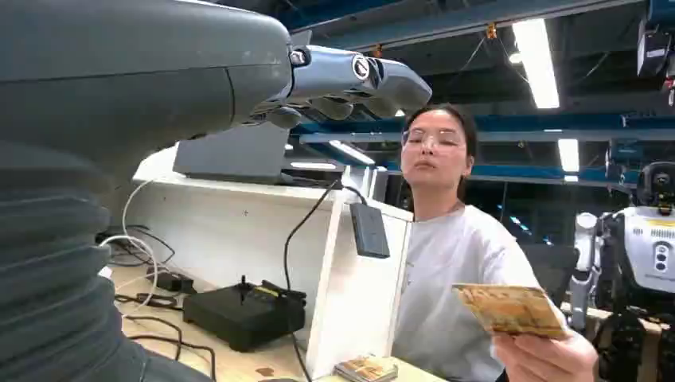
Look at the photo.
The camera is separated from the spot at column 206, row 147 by 0.748 m.
